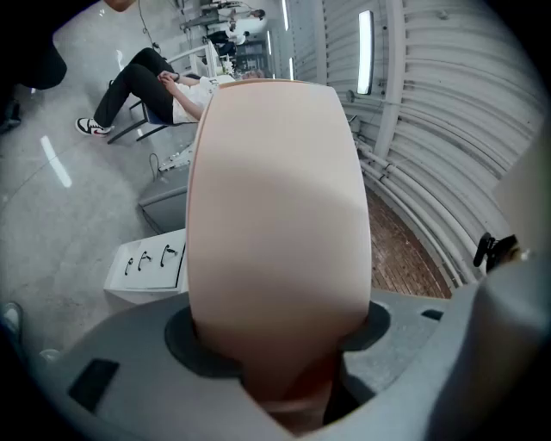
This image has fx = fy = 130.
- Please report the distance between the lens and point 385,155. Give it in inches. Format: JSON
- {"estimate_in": 54.6}
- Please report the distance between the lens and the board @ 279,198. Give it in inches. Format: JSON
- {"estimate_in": 2.2}
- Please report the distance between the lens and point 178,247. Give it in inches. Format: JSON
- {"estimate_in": 19.6}
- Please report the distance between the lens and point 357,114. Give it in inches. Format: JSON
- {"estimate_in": 65.2}
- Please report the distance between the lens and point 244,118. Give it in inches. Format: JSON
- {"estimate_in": 2.3}
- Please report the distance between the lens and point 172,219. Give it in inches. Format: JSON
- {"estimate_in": 37.3}
